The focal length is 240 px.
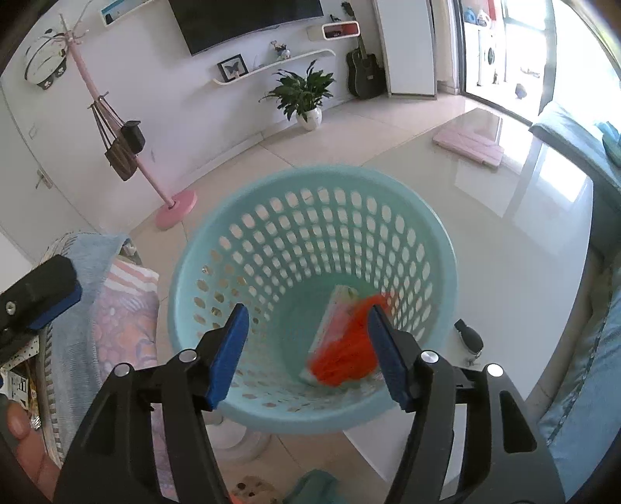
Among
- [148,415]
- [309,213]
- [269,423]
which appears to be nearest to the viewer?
[148,415]

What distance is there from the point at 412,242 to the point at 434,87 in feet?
7.538

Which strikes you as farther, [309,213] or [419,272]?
[309,213]

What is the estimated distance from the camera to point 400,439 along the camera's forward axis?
0.803 feet

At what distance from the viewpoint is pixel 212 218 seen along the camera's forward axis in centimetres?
25.1

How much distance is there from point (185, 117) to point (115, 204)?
2.721 ft

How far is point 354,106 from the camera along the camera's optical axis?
1.786 m

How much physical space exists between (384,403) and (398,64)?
7.718ft

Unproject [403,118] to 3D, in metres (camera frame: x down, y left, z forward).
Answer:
(-1.013, -0.709, 1.514)

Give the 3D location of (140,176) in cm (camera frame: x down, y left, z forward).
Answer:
(-54.0, 120.7, 132.8)

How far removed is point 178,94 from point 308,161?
1020 mm

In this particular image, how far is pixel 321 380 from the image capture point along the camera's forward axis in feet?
0.878

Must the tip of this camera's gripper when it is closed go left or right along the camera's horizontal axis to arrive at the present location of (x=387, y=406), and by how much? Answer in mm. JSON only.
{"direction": "right", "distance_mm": 48}

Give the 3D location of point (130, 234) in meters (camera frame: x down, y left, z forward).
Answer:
(-0.137, 1.437, 1.513)

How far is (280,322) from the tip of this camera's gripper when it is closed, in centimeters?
22.2

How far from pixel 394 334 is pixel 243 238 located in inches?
9.06

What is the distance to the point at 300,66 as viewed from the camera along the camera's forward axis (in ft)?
4.678

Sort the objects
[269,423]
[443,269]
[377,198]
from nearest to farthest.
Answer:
[269,423] < [443,269] < [377,198]

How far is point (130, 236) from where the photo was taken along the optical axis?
58.99 inches

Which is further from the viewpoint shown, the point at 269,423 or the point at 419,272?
the point at 419,272

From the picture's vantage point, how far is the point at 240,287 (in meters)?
0.293

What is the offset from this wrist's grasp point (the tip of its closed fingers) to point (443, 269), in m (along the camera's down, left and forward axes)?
(-0.023, -0.105, 0.040)

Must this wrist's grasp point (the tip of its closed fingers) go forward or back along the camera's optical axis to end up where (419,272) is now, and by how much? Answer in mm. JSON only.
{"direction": "forward", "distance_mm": 89}

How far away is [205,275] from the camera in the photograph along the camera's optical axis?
9.43 inches

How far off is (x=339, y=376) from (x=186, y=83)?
68.65 inches

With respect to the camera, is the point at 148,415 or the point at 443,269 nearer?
the point at 148,415

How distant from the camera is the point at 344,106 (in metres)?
1.821
